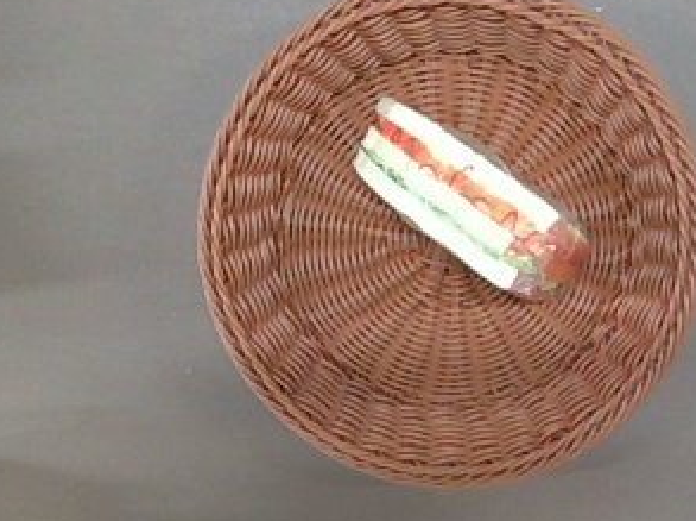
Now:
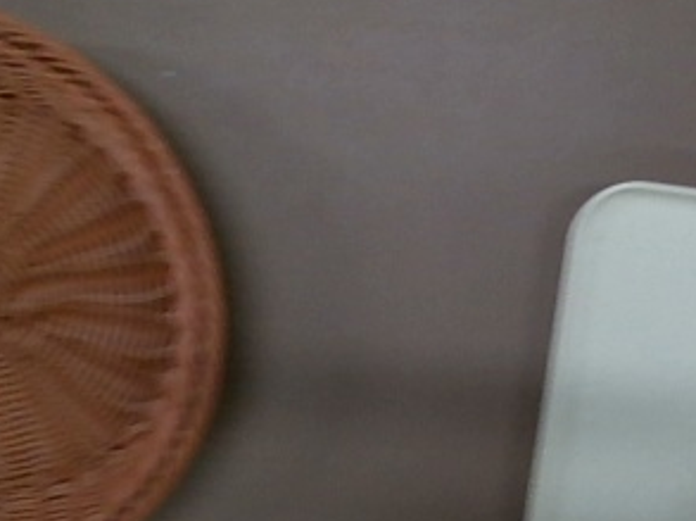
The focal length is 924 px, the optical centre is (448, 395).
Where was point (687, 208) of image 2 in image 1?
out of view
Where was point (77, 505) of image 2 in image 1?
[566, 401]
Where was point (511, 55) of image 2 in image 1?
out of view
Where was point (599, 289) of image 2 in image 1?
out of view
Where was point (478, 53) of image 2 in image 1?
out of view
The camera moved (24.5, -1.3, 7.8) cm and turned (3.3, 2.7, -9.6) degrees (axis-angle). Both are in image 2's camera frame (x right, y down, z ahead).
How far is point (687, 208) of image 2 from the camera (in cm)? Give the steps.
Match in image 1: out of view, so can't triangulate
Depth by eye ≈ 49.4 cm
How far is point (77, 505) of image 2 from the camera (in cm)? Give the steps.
Match in image 1: (566, 401)
Lens distortion: small
Without the rotation = (566, 401) rotated by (-3.3, -2.7, 9.6) degrees = (515, 470)
Disparity in x = 515 - 77 = 438 px
Pixels from centre = 515 - 448 = 67 px
Depth = (focal length · move right - pixels from centre · move ahead) / disparity = (924 · 24.5 - 67 · 7.8) / 438 = (22638 - 522.6) / 438 = 22115.4 / 438 = 50.5 cm
